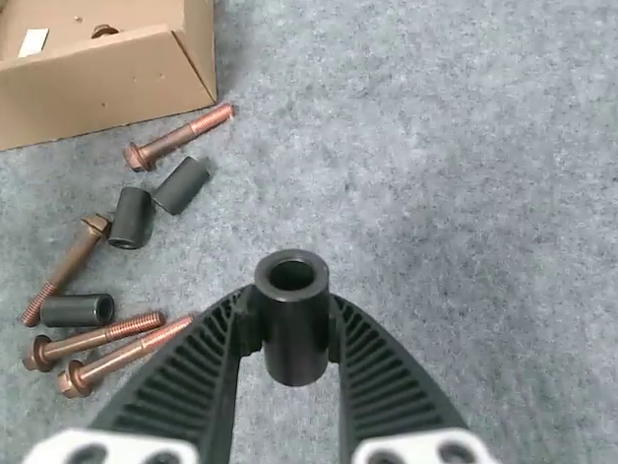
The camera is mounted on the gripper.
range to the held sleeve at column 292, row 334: 11.7 cm
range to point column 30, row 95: 26.2 cm
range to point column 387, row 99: 28.0 cm
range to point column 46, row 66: 24.4 cm
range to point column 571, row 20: 28.2 cm
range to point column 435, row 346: 22.2 cm
